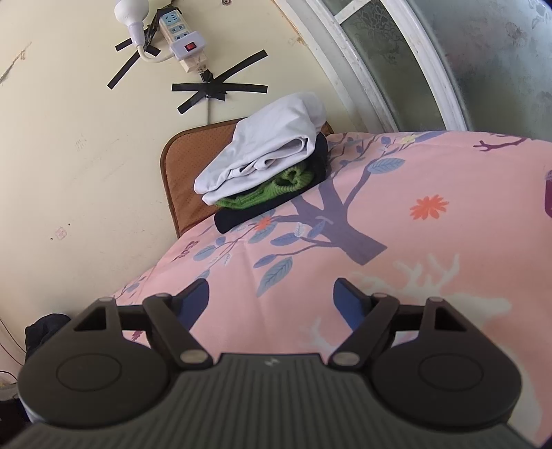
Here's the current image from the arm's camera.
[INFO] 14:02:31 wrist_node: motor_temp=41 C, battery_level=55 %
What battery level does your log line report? 55 %
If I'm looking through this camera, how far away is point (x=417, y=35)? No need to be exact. ~0.26 m.
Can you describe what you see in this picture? I see a bed with a pink sheet patterned with trees, leaves and flowers, pillows piled by the headboard, a pale wall with electrical fittings, and black gripper fingers in the foreground.
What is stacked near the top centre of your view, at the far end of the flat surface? A pile of pillows
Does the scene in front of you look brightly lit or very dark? Brightly lit
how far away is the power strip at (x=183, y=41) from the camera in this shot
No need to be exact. ~0.40 m.
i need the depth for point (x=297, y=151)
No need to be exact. ~0.31 m.
